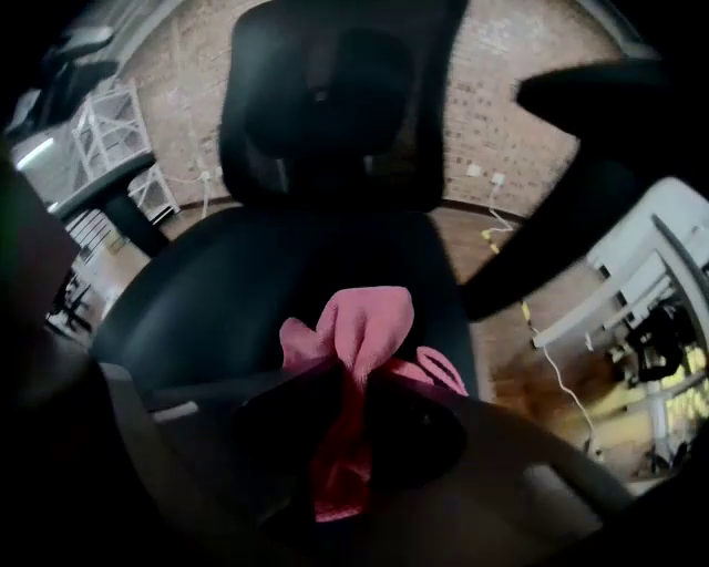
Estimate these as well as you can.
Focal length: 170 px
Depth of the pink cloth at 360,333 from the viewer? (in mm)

110 millimeters.

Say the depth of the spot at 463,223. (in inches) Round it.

47 inches.

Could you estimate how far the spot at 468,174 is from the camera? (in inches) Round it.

42 inches.

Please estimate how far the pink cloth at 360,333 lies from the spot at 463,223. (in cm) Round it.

149 centimeters.

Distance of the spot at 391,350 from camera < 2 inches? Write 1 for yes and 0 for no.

0

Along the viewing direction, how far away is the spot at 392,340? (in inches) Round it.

4 inches.

